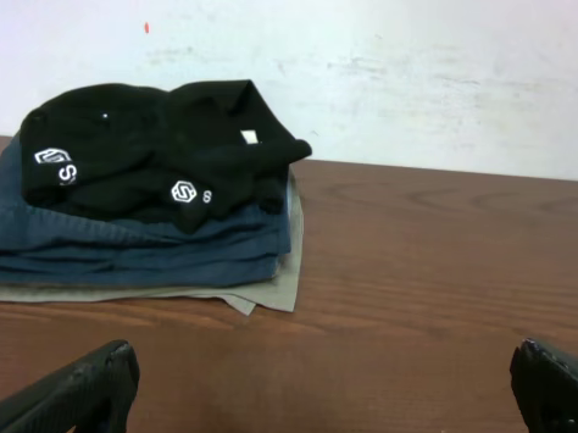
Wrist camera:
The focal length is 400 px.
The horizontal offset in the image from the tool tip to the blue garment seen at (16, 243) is 8.8 inches left.
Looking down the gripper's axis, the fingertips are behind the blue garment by 6.9 inches.
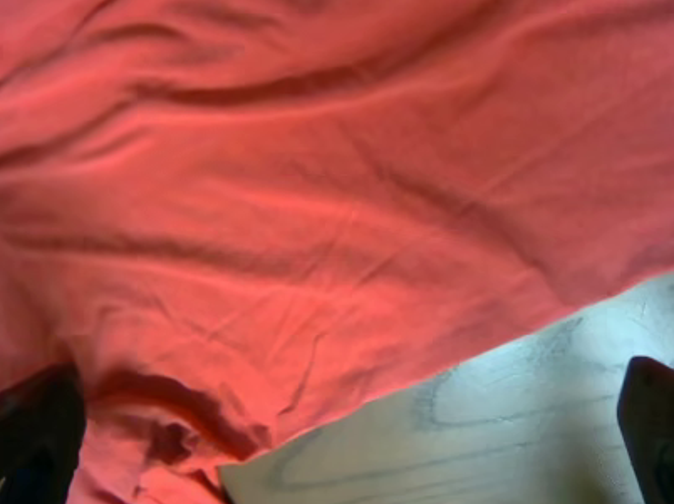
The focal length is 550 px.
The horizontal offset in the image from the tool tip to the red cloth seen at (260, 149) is 2.0 inches left.
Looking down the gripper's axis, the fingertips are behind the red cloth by 8.6 inches.
